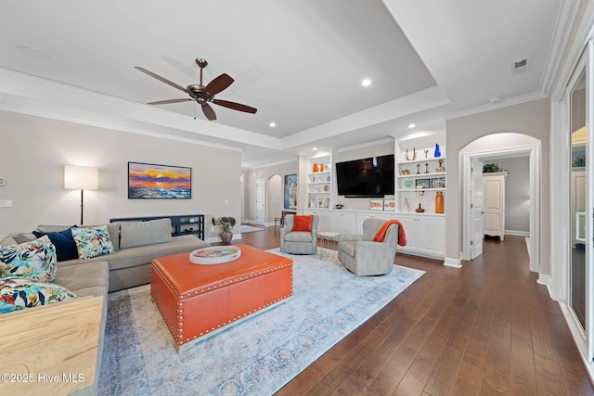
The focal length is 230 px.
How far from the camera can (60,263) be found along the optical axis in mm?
2531

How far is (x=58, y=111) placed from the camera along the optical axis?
395 centimetres

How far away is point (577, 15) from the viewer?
1.72 meters

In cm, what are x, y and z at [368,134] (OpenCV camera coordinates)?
(158, -139, 507)

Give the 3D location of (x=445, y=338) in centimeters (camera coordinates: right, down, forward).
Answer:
(127, 121, 197)

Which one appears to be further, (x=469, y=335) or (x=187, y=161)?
(x=187, y=161)

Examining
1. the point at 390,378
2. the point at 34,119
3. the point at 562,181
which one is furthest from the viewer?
the point at 34,119

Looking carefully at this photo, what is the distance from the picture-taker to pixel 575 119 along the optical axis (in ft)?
7.20

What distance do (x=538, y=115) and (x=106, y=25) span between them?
5301 millimetres

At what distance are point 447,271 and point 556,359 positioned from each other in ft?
6.62

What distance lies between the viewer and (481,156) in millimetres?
3951

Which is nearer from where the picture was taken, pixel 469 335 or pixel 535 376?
pixel 535 376

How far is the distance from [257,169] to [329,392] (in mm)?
9544

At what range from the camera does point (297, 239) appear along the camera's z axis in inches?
177

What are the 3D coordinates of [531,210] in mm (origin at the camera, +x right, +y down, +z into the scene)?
(3654, 203, 3604)

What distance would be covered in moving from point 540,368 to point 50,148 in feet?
22.2

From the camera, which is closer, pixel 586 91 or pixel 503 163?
pixel 586 91

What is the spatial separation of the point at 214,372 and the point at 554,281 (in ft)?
12.0

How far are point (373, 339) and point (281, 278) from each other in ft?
3.35

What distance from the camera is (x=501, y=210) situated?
6.36 metres

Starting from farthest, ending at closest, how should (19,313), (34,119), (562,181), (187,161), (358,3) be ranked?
(187,161) > (34,119) > (562,181) > (358,3) > (19,313)

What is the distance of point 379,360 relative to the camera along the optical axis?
172 centimetres

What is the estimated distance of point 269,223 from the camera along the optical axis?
974 cm
